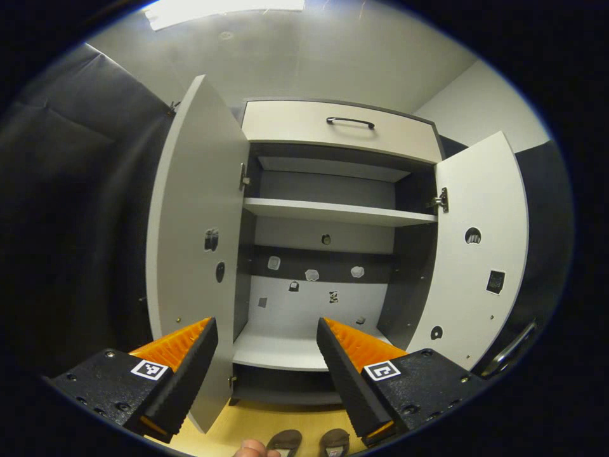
For the log: distance between pixel x=418, y=310 and the dark handle at x=350, y=122?
[1] 53.9 centimeters [2] 36.4 centimeters [3] 24.5 centimeters
Answer:
[1] 53.9 centimeters
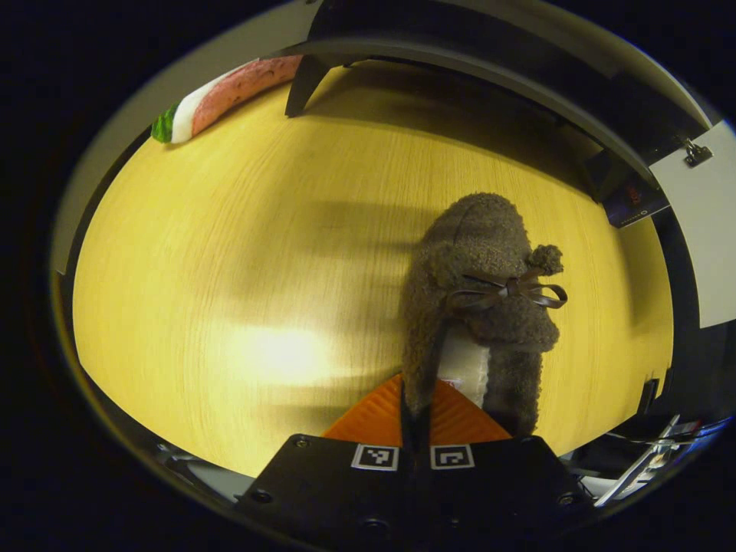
For the log: distance between pixel x=283, y=425 and pixel x=566, y=239?
[1] 31.0 centimeters [2] 19.5 centimeters
Answer:
[1] 31.0 centimeters
